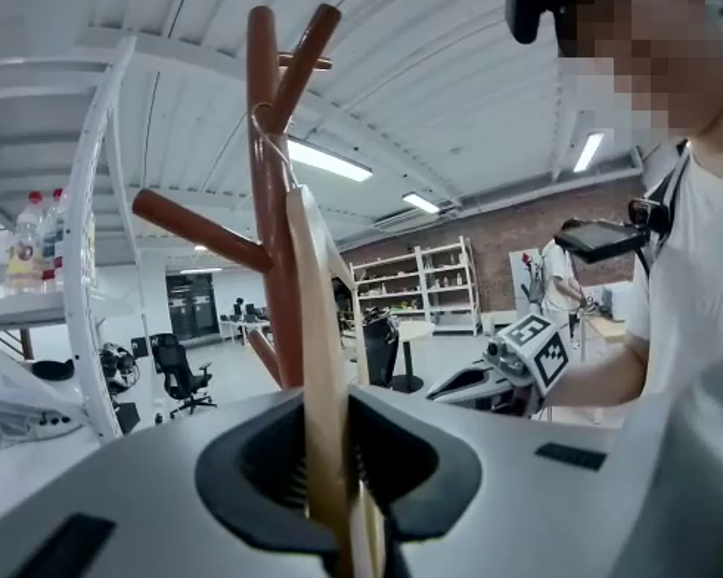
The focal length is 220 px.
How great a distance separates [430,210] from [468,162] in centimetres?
107.7

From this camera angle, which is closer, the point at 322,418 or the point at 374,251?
the point at 322,418

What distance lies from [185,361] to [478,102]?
4286mm

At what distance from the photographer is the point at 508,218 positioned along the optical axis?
429.8cm

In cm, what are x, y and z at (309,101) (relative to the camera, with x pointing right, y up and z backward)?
(-34.9, 139.6, -131.6)

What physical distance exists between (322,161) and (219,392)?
139.71 inches

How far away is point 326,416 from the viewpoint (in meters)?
0.088

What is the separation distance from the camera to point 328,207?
13.077 ft

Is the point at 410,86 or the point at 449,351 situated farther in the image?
the point at 449,351

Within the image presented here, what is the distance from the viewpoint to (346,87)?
4.490 ft

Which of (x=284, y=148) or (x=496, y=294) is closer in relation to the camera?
(x=284, y=148)

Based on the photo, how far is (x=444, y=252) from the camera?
4.865 meters

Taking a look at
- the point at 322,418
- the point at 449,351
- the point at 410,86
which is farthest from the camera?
the point at 449,351

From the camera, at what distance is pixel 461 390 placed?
27.0cm

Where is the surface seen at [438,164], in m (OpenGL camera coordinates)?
(1.159, 1.792, -2.947)

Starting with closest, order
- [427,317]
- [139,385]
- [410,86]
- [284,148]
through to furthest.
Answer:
[284,148] < [139,385] < [410,86] < [427,317]

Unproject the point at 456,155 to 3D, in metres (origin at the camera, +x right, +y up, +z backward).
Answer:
(1.343, 1.806, -2.711)

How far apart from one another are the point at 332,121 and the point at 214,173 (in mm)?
1522

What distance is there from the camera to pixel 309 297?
4.18 inches

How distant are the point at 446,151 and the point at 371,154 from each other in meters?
1.059

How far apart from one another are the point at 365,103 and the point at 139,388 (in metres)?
2.577

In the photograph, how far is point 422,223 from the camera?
4968mm

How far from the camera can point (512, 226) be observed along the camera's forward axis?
4268mm
